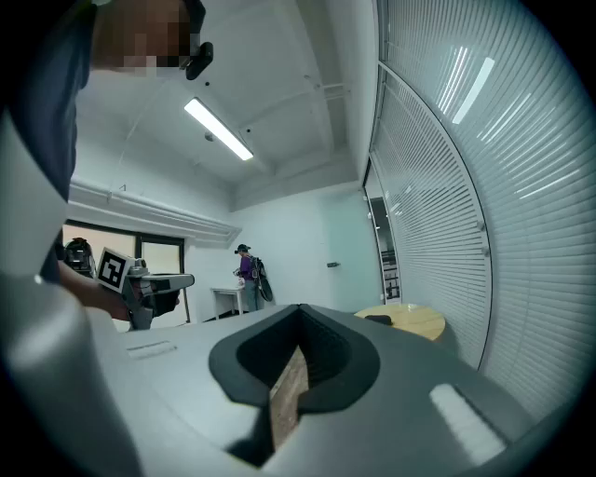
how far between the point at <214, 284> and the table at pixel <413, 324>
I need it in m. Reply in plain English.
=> A straight line from the point at <214, 284> to the table at pixel <413, 324> would be 3.40 metres long.
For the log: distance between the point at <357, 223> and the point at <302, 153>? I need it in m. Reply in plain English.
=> From the point at <357, 223> to the point at <302, 153> it is 1.97 metres.
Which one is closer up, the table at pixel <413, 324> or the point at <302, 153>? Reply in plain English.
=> Of the point at <302, 153> and the table at pixel <413, 324>, the one nearer the lens is the table at pixel <413, 324>.
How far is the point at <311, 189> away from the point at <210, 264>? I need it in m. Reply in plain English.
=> The point at <311, 189> and the point at <210, 264> are 2.71 metres apart.
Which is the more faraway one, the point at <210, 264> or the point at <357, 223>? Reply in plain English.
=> From the camera's viewpoint, the farther of the point at <210, 264> and the point at <357, 223> is the point at <210, 264>.
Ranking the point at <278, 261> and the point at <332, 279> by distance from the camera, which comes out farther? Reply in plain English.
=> In this photo, of the point at <278, 261> and the point at <332, 279>, the more distant one is the point at <278, 261>.
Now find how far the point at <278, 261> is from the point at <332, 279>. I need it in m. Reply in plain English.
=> The 3D distance between the point at <332, 279> and the point at <278, 261> comes to 1.12 metres.
